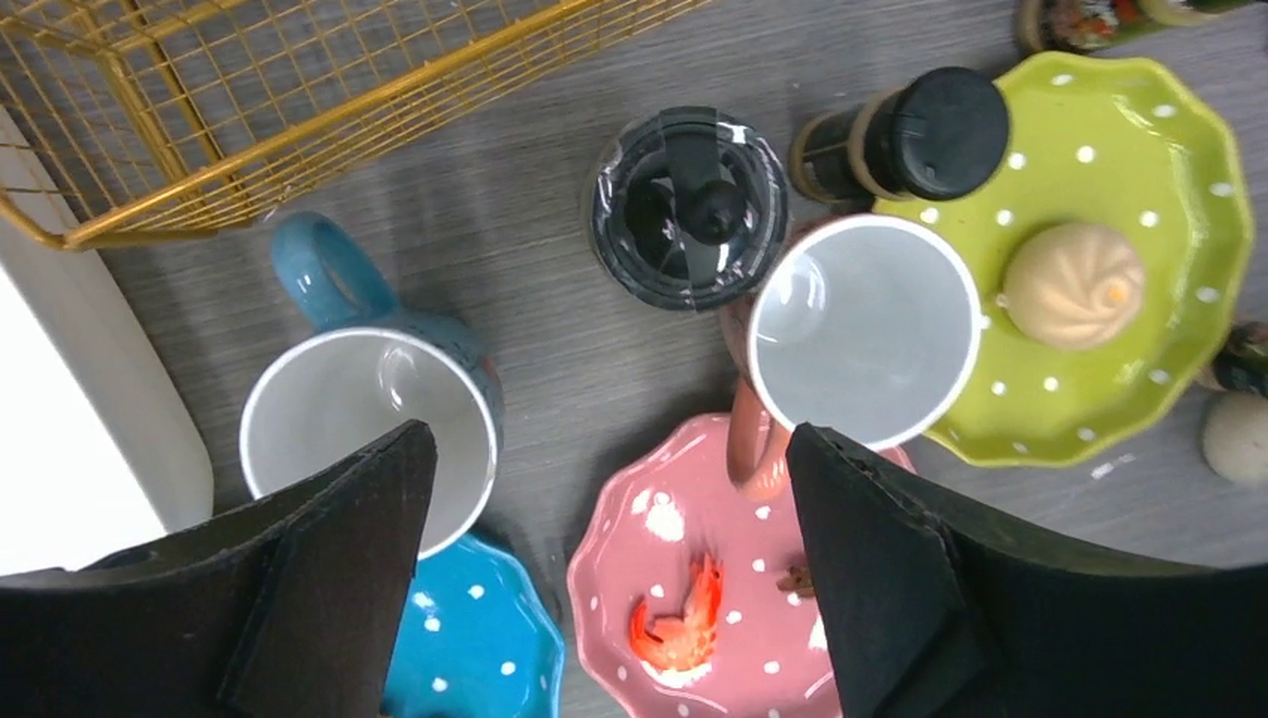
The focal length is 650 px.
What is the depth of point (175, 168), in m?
0.238
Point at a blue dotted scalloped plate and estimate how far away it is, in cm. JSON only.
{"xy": [477, 657], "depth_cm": 33.5}
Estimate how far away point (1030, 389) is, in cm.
33.2
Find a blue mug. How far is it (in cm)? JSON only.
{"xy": [389, 365], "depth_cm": 25.3}
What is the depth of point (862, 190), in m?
0.253
